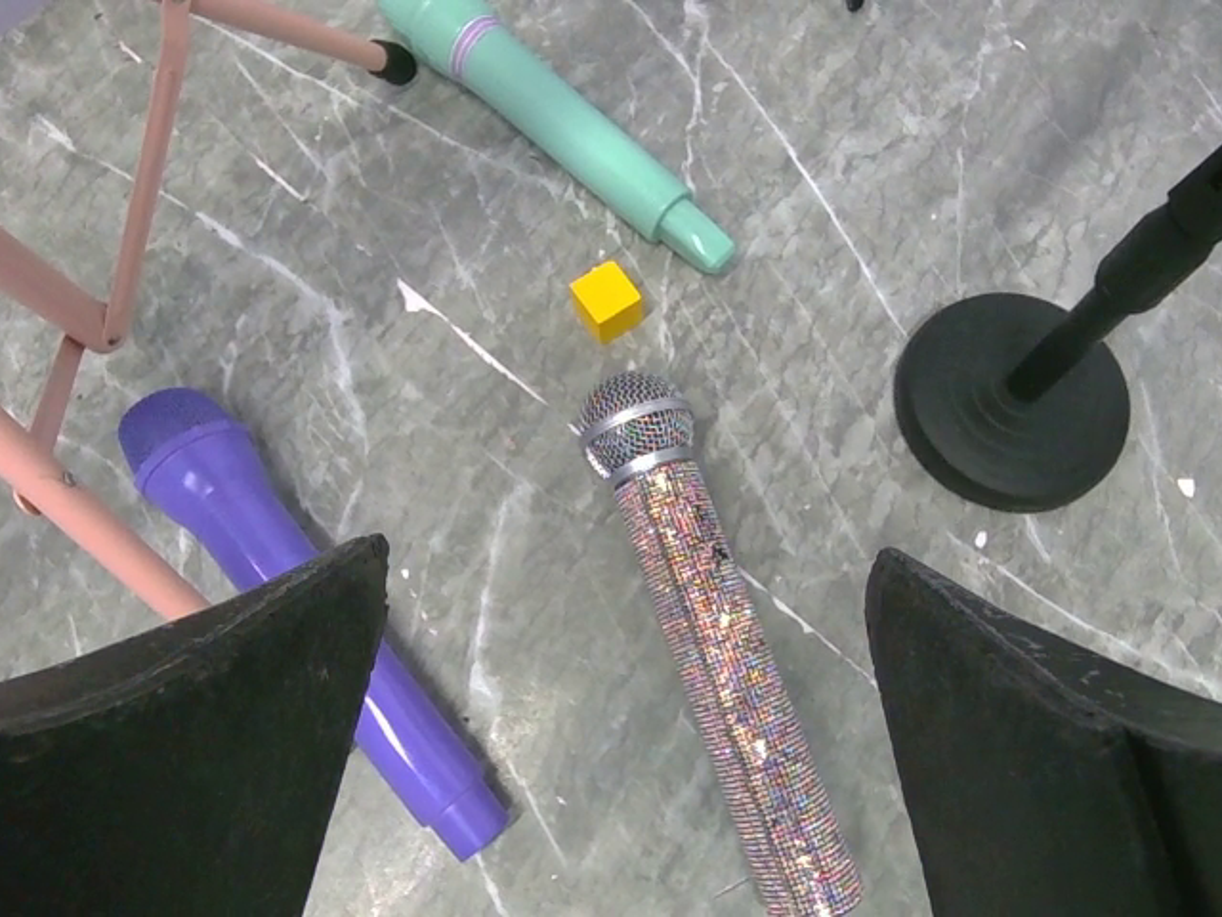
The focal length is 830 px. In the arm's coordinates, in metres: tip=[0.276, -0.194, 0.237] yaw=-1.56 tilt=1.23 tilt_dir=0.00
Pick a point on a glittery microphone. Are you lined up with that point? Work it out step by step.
Glittery microphone: at (720, 650)
Where the gripper would land, going straight down: (636, 675)
Gap right in the picture ≈ 0.034 m
Gap up in the picture ≈ 0.006 m
Picture right, in the arm's axes = (cos(yaw), sin(yaw)) = (cos(-1.56), sin(-1.56)) = (0.011, -1.000)
Picture up, in the arm's axes = (-sin(yaw), cos(yaw)) = (1.000, 0.011)
Move = gap right × picture right + gap up × picture up = 0.034 × (0.011, -1.000) + 0.006 × (1.000, 0.011) = (0.006, -0.034) m
New position = tip + move = (0.276, -0.194) + (0.006, -0.034) = (0.282, -0.228) m
Length of the move = √(0.006² + (-0.034)²) = 0.035 m
Lined up (within 0.02 m)? 0.035 ≥ 0.02, so no
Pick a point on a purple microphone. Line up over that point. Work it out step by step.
Purple microphone: at (226, 501)
Where the gripper would land, going straight down: (636, 675)
Gap right in the picture ≈ -0.169 m
Gap up in the picture ≈ 0.063 m
Picture right, in the arm's axes = (cos(yaw), sin(yaw)) = (cos(-1.56), sin(-1.56)) = (0.011, -1.000)
Picture up, in the arm's axes = (-sin(yaw), cos(yaw)) = (1.000, 0.011)
Move = gap right × picture right + gap up × picture up = -0.169 × (0.011, -1.000) + 0.063 × (1.000, 0.011) = (0.061, 0.170) m
New position = tip + move = (0.276, -0.194) + (0.061, 0.170) = (0.337, -0.024) m
Length of the move = √(0.061² + 0.170²) = 0.181 m
Lined up already (within 0.02 m)? 0.181 ≥ 0.02, so no
